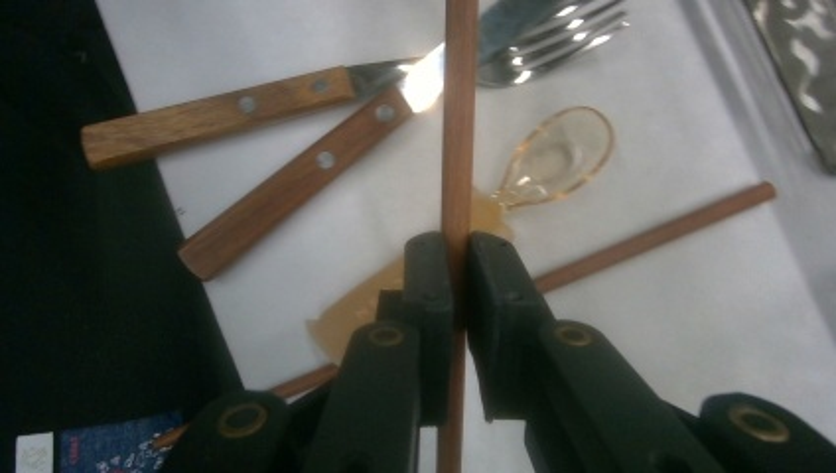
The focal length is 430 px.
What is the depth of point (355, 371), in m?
0.06
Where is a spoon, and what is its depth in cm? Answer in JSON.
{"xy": [558, 158], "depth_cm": 16.9}
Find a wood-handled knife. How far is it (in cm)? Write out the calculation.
Location: (127, 140)
Endpoints: (86, 150), (403, 71)
Apparent size = √((403 - 86)² + (150 - 71)²) = 327 px
True size ≈ 11.6 cm
Depth = focal length · true size / apparent size = 430 · 11.6 / 327 = 15.3 cm
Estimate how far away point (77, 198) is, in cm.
16.5
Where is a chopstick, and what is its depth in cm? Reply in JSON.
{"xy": [466, 56], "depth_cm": 8.2}
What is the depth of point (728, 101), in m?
0.17
